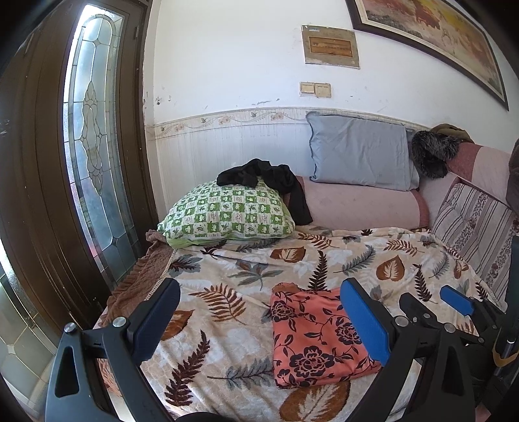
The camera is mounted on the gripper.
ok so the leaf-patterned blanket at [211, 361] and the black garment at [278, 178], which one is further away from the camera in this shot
The black garment.
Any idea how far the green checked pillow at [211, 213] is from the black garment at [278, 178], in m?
0.341 m.
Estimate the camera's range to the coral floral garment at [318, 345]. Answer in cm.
32.7 cm.
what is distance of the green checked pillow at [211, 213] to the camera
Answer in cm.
72.5 cm.
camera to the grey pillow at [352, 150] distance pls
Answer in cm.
87.1 cm.
